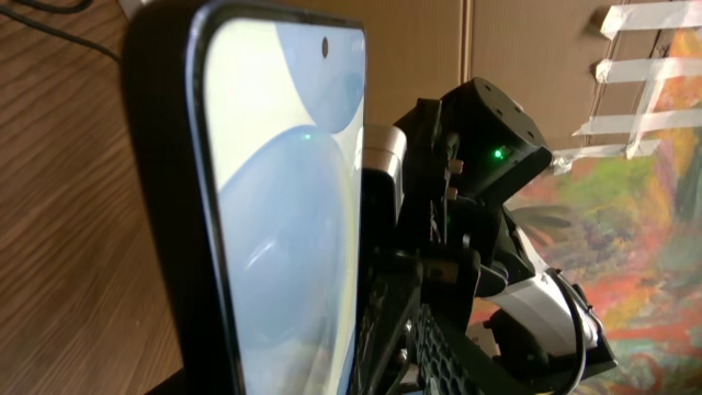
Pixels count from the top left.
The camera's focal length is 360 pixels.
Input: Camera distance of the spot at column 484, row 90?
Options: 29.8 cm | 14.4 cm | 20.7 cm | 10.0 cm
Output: 20.7 cm
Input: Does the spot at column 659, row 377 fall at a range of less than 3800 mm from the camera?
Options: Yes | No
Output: Yes
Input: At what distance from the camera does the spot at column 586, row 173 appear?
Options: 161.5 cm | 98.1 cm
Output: 98.1 cm
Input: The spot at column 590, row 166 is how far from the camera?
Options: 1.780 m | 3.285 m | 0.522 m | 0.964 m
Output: 0.964 m
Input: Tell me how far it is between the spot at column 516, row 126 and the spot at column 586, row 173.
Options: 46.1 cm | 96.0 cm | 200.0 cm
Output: 96.0 cm
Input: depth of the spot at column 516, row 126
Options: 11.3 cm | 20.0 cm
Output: 20.0 cm
